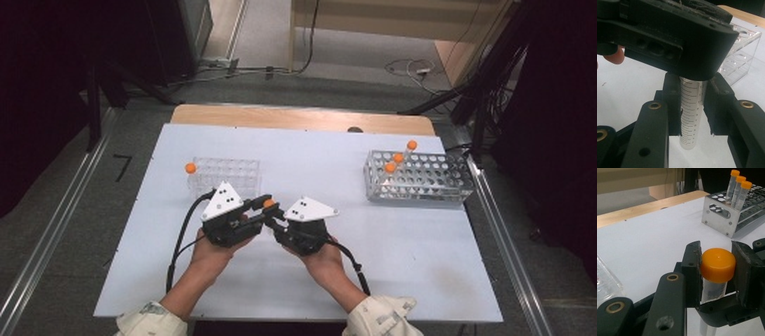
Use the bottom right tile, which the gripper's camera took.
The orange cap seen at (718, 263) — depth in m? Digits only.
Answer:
0.091
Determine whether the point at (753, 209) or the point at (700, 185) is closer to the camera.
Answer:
point at (753, 209)
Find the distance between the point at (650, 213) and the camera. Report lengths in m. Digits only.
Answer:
0.438
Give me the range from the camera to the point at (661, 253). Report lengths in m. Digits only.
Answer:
0.313
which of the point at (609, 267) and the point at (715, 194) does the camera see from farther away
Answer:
point at (715, 194)
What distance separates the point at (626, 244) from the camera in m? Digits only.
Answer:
0.330
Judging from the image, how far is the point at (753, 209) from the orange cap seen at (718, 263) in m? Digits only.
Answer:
0.336
